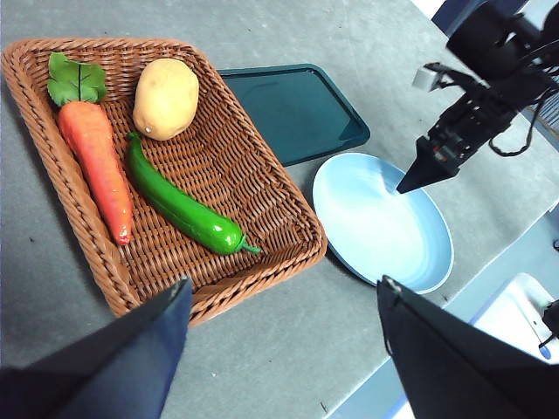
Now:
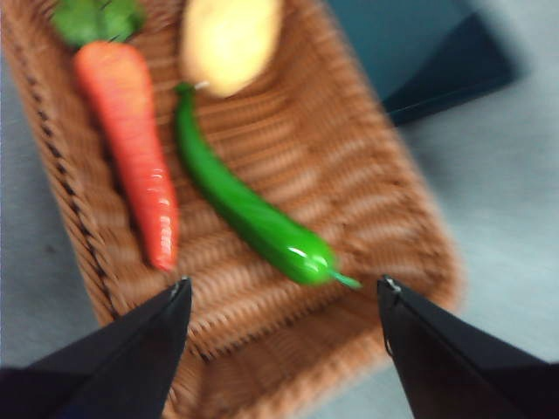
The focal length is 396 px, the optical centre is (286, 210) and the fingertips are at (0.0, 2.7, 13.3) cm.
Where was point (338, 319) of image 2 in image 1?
[246, 273]
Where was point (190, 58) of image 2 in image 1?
[140, 113]
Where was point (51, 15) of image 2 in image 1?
[43, 86]
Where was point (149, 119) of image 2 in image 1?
[112, 149]
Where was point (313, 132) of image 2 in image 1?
[226, 163]
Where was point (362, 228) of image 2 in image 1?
[260, 223]
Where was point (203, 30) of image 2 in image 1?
[149, 95]
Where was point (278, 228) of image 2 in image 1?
[204, 214]
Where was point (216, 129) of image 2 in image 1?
[158, 162]
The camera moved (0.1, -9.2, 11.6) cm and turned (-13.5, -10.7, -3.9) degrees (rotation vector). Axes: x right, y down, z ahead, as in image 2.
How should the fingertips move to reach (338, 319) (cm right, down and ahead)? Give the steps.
In image 1: (246, 273)
Lens distortion: small
Without the rotation = (246, 273) rotated by (13.5, 10.7, 3.9) degrees = (320, 179)
Shift in y = 179 − 319 = -140 px
Pixels from centre = 179 − 210 = -31 px
Depth = (focal length × move down − pixels from centre × move ahead) ÷ shift = (396 × (-9.2) − (-31) × 11.6) ÷ (-140) = (-3643.2 − (-359.6)) ÷ (-140) = -3283.6 ÷ (-140) = 23.5 cm
Right of the camera = (x − centre x) × depth ÷ focal length = (338 − 286) × 23.5 ÷ 396 = 3.1 cm
Down from the camera = (y − centre y) × depth ÷ focal length = (319 − 210) × 23.5 ÷ 396 = 6.5 cm
From the fingertips = (right, down, depth) − fingertips = (3.1, 6.5, 23.5) − (0.0, 2.7, 13.3) = (3.1, 3.8, 10.2) cm
Is that point where the fingertips would close? no
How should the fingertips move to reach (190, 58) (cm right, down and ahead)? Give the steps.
In image 1: (140, 113)
Lens distortion: small
Without the rotation = (140, 113) rotated by (13.5, 10.7, 3.9) degrees = (221, 6)
Shift in y = 6 − 58 = -52 px
Pixels from centre = 6 − 210 = -204 px
Depth = (focal length × move down − pixels from centre × move ahead) ÷ shift = (396 × (-9.2) − (-204) × 11.6) ÷ (-52) = (-3643.2 − (-2366.4)) ÷ (-52) = -1276.8 ÷ (-52) = 24.6 cm
Right of the camera = (x − centre x) × depth ÷ focal length = (190 − 286) × 24.6 ÷ 396 = -6.0 cm
Down from the camera = (y − centre y) × depth ÷ focal length = (58 − 210) × 24.6 ÷ 396 = -9.4 cm
From the fingertips = (right, down, depth) − fingertips = (-6.0, -9.4, 24.6) − (0.0, 2.7, 13.3) = (-6.0, -12.1, 11.3) cm
Is that point where the fingertips would close? no
